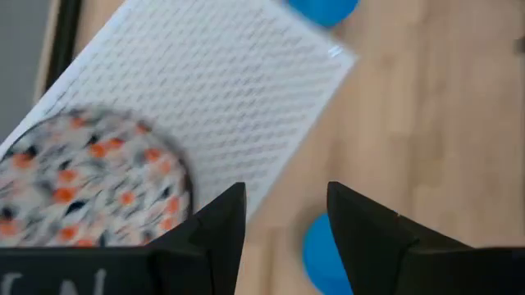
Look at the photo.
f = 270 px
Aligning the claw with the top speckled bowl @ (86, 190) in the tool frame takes 14.4 cm left and 4.0 cm down.
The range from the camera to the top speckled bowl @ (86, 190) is 19.7 cm.
